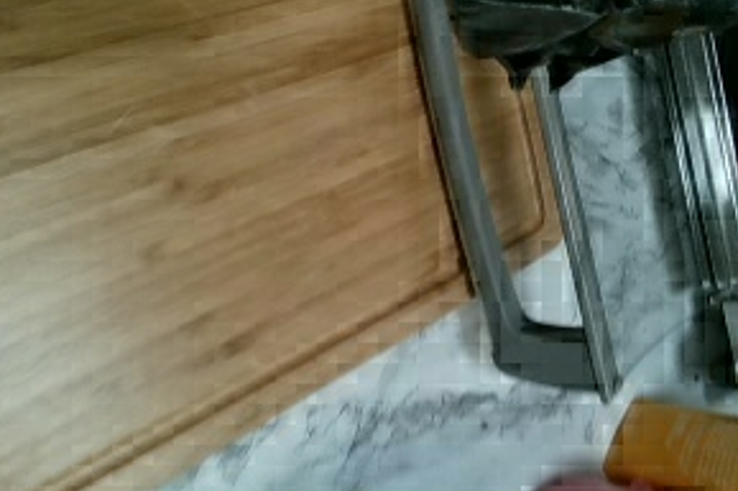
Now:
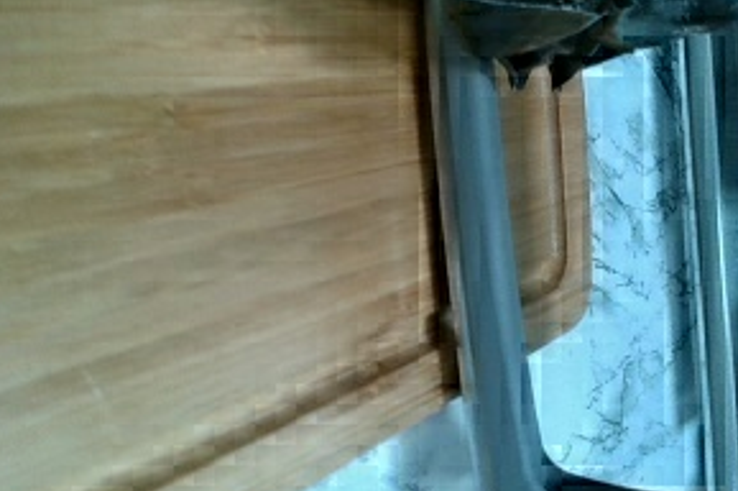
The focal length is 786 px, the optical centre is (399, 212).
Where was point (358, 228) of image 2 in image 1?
[415, 225]
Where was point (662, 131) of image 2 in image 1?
[641, 106]
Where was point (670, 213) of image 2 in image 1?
[653, 158]
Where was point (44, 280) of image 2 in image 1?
[294, 269]
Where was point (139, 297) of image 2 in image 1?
[326, 270]
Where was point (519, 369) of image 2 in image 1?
[500, 277]
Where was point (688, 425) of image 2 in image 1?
[683, 292]
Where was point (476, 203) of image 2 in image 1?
[468, 205]
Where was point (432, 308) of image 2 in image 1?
[458, 254]
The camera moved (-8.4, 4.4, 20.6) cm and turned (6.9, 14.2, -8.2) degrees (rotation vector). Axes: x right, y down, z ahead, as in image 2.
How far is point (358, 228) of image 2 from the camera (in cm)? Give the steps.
Match in image 1: (415, 225)
Lens distortion: small
Without the rotation = (415, 225) rotated by (-6.9, -14.2, 8.2) degrees = (208, 310)
Shift in x = 208 - 358 = -150 px
Pixels from centre = 208 - 399 = -191 px
Depth = (focal length * move right - pixels from centre * move ahead) / shift = (786 * (-8.4) - (-191) * 20.6) / (-150) = (-6602.4 - (-3934.6)) / (-150) = -2667.8 / (-150) = 17.8 cm
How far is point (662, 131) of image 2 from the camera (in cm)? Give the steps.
Match in image 1: (641, 106)
Lens distortion: small
Without the rotation = (641, 106) rotated by (-6.9, -14.2, 8.2) degrees = (444, 224)
Shift in x = 444 - 662 = -218 px
Pixels from centre = 444 - 399 = 45 px
Depth = (focal length * move right - pixels from centre * move ahead) / shift = (786 * (-8.4) - 45 * 20.6) / (-218) = (-6602.4 - 927) / (-218) = -7529.4 / (-218) = 34.5 cm
